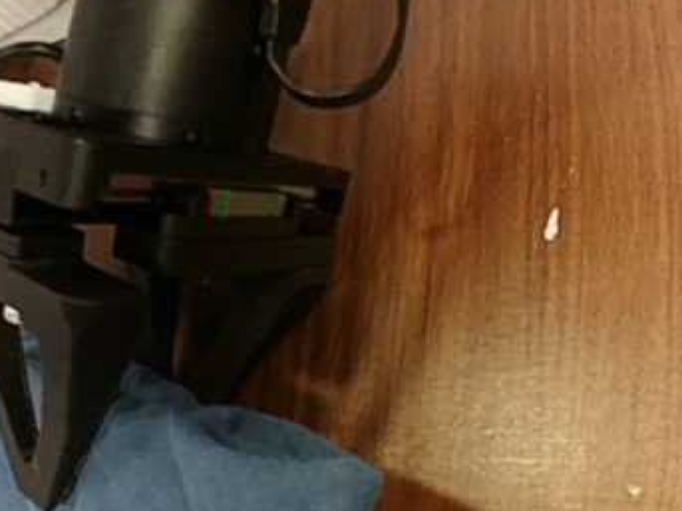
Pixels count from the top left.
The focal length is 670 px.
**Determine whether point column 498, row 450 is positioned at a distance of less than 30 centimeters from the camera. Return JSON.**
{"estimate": true}

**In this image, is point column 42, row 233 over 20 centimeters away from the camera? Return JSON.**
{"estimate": false}

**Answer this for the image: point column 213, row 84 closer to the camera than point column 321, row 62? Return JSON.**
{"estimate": true}

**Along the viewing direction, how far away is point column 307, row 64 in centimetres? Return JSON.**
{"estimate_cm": 24.7}

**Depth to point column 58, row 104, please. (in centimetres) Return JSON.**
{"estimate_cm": 14.0}

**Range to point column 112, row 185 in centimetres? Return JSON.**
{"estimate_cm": 11.5}

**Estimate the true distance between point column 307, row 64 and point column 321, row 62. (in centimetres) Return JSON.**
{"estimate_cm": 0.6}

